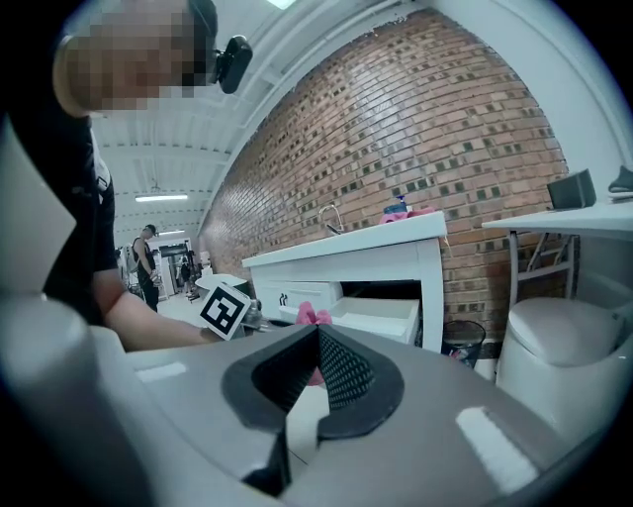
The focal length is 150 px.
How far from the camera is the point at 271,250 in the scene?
5.318ft

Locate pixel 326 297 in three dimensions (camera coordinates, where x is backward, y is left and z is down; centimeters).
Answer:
(-52.5, -3.4, 16.6)

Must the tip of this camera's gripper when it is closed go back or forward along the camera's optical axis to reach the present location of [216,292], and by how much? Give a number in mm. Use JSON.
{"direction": "forward", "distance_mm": 85}

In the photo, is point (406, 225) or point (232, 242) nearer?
point (406, 225)

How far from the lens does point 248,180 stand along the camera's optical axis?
1827 millimetres

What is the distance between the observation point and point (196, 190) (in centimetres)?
322.6

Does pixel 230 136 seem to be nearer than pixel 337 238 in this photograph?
No

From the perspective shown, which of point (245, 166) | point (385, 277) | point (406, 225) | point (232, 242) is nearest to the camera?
point (406, 225)

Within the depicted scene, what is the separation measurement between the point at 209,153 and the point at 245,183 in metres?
1.335

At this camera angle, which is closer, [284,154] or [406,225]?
[406,225]

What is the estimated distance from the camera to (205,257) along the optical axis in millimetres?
3969

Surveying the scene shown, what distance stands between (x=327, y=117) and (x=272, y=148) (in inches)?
29.82

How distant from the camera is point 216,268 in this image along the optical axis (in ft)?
12.863

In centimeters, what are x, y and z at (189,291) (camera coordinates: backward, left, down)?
(-375.5, 400.6, 125.4)

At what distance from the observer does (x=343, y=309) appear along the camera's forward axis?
0.496 metres

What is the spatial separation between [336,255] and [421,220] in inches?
10.40

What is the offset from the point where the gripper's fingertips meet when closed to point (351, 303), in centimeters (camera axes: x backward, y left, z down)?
(-38.4, -12.4, 12.5)

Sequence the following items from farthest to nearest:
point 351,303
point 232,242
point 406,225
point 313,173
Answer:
point 232,242 > point 313,173 > point 351,303 > point 406,225

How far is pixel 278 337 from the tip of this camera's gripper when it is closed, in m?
0.026

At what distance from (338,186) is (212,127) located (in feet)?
7.837

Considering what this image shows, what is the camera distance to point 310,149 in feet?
3.492

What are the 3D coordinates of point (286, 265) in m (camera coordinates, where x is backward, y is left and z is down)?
(-0.657, 0.139, 0.064)

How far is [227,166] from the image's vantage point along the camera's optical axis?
91.96 inches

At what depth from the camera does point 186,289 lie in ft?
12.296

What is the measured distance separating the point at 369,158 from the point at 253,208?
4.989 ft

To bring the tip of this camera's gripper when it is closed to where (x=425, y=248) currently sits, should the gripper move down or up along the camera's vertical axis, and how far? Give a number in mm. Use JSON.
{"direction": "up", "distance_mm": 61}

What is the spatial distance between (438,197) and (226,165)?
10.691 ft
